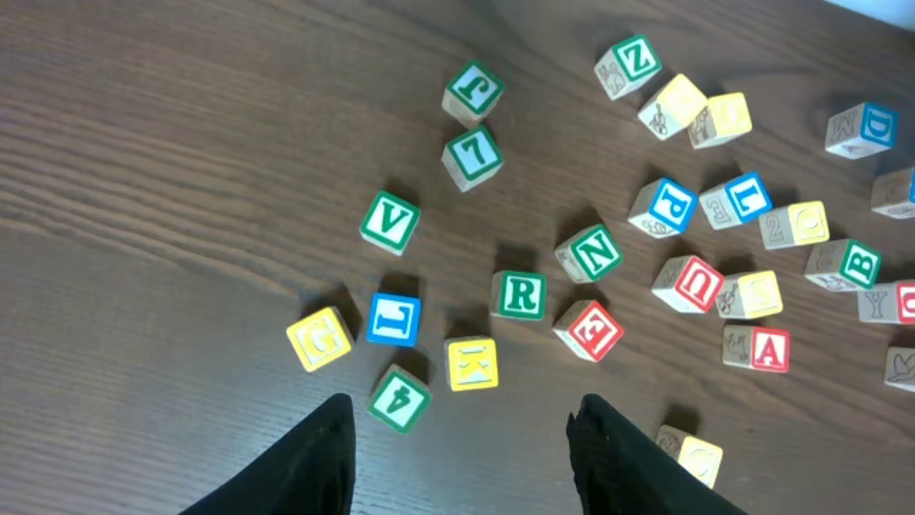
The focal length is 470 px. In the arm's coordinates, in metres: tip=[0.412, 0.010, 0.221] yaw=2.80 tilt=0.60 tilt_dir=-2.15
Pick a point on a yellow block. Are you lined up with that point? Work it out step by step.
Yellow block: pixel (319, 335)
Spot straight below the gripper: (406, 349)
Error right in the picture ≈ -0.054 m
Error up in the picture ≈ 0.011 m
Picture right, in the arm's axes = (cos(yaw), sin(yaw)) = (cos(2.80), sin(2.80)) = (-0.942, 0.335)
Picture up, in the arm's axes = (-sin(yaw), cos(yaw)) = (-0.335, -0.942)
Move = error right * picture right + error up * picture up = -0.054 * (-0.942, 0.335) + 0.011 * (-0.335, -0.942) = (0.047, -0.028) m
Goal = tip + move = (0.412, 0.010) + (0.047, -0.028) = (0.459, -0.018) m
Distance to move = sqrt(0.047^2 + (-0.028)^2) = 0.055 m
Lined up (within 0.02 m)? 0.055 >= 0.02, so no
